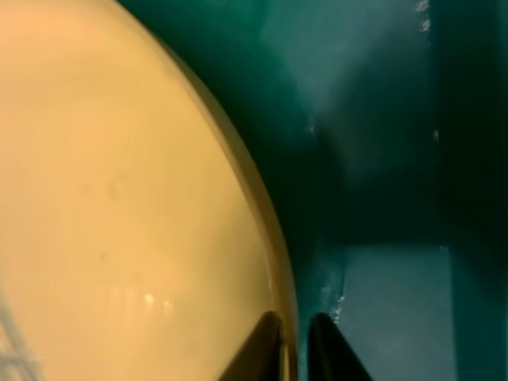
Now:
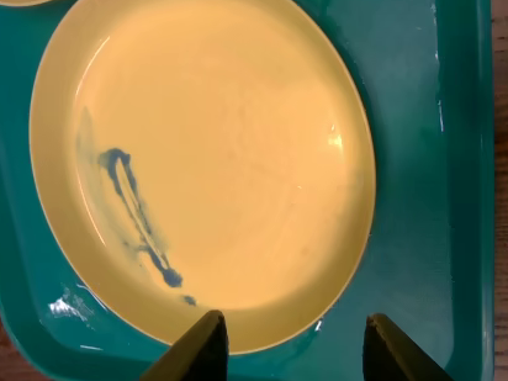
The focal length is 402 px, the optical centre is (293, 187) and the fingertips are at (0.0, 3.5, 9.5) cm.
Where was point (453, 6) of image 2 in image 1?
[460, 17]
